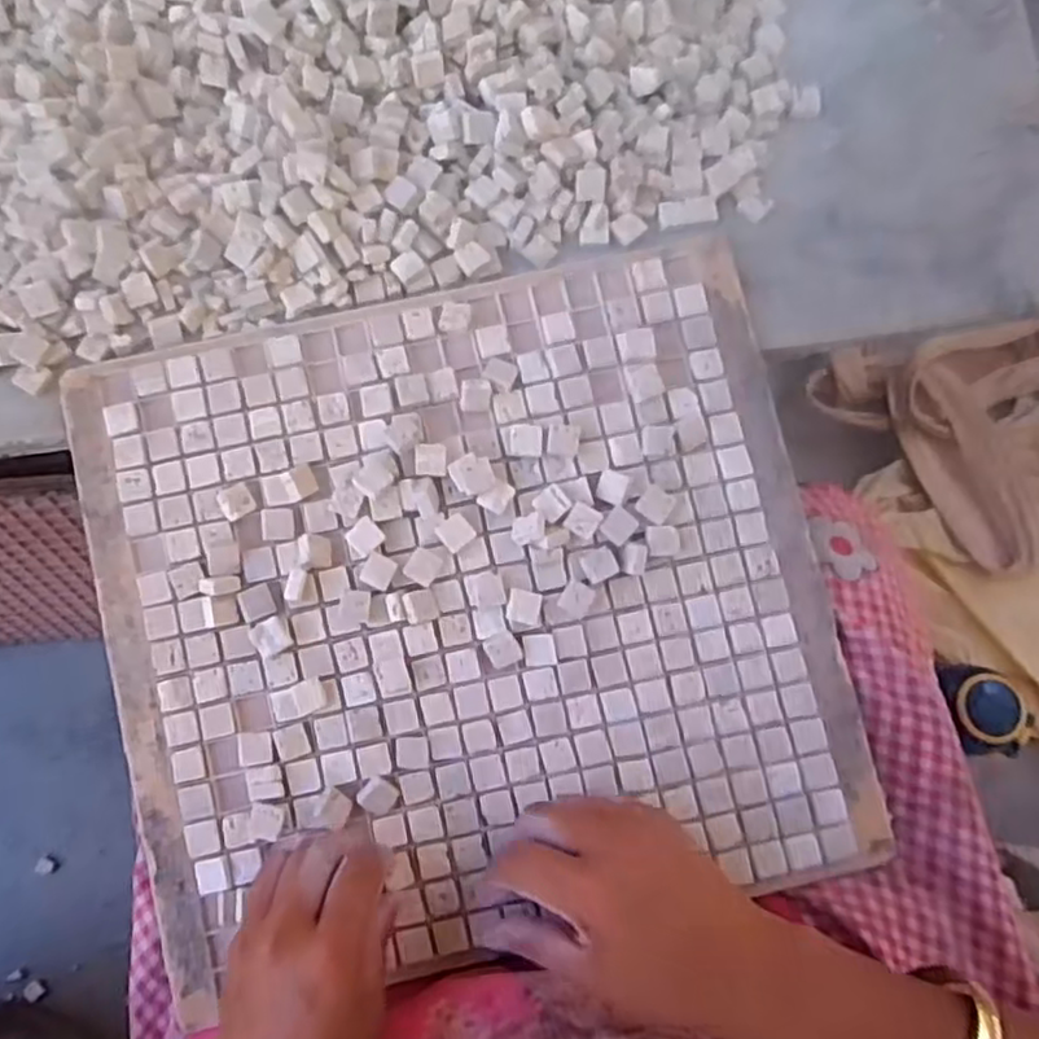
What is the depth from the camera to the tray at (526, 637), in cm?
41.9
